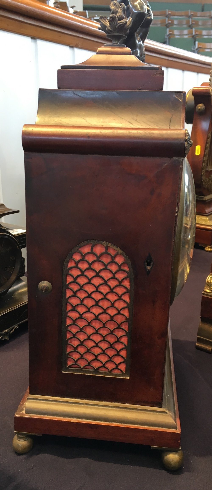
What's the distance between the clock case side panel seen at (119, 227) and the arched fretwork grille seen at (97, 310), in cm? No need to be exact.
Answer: 9 centimeters.
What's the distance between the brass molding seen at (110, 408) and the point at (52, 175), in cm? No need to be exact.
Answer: 25 centimeters.
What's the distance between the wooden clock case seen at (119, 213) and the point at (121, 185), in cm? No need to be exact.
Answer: 3 centimeters.
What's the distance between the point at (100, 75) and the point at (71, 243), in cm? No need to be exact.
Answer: 17 centimeters.
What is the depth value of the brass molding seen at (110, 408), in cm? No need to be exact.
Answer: 50 centimeters.
